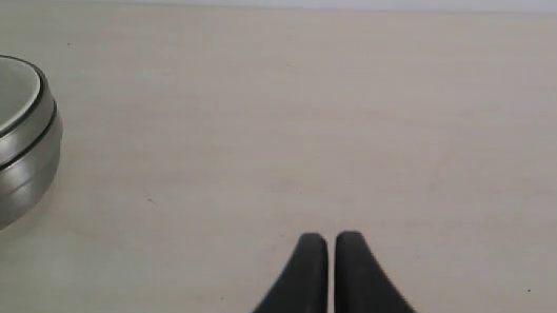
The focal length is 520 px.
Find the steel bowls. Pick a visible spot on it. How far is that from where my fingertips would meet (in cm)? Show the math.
Where the fingertips would meet: pixel (333, 268), depth ≈ 12.0 cm
Steel bowls: pixel (26, 163), depth ≈ 31.6 cm
Forward = object depth - fingertip depth = 31.6 - 12.0 = 19.6 cm
Right of the fingertips ≈ -18.5 cm
Down from the fingertips ≈ -1.2 cm
Total distance = √(forward² + right² + down²) = √(19.6² + (-18.5)² + (-1.2)²) = 27.0 cm
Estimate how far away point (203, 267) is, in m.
0.318
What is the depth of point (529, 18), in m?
0.671
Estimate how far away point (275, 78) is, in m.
0.513
